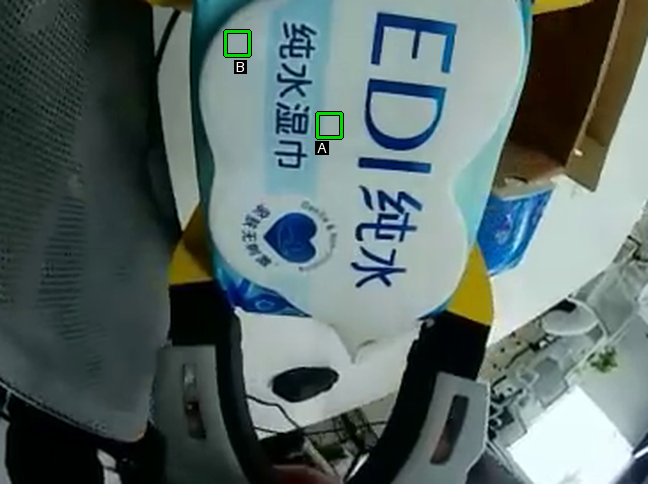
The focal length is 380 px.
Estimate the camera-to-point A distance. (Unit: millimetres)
Approximately 79 millimetres
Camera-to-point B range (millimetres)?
Approximately 70 millimetres
